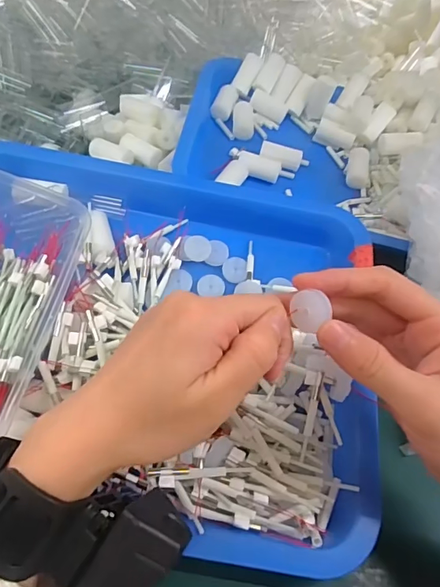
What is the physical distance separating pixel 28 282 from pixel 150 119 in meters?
0.239

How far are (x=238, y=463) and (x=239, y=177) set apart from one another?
0.251 meters

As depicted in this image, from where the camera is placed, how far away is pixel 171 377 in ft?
0.588

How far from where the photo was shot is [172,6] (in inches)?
19.48

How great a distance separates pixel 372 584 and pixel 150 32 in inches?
21.61

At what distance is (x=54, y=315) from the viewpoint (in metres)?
0.287

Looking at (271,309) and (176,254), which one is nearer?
(271,309)

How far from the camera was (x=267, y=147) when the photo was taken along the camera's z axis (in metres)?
0.428

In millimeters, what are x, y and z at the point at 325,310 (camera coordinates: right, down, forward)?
(49, 8, 206)

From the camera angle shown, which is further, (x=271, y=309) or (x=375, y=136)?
(x=375, y=136)

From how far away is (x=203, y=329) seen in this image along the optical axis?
18.6 cm

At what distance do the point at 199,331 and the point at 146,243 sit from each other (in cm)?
18.0

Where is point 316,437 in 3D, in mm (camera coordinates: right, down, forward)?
(63, 93, 288)

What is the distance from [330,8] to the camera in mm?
542

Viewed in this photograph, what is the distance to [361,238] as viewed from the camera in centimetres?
35.2

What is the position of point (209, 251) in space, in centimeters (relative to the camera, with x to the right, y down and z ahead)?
(-0.8, -3.3, 35.2)

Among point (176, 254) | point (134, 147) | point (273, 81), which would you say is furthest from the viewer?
point (273, 81)

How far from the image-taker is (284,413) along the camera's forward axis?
288mm

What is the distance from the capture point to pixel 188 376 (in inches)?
7.18

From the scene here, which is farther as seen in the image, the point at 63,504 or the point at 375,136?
the point at 375,136

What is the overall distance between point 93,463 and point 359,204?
1.137ft

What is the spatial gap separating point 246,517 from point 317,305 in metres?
0.126

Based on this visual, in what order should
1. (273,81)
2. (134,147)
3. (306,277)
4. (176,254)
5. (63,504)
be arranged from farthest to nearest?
(273,81) > (134,147) > (176,254) > (306,277) > (63,504)
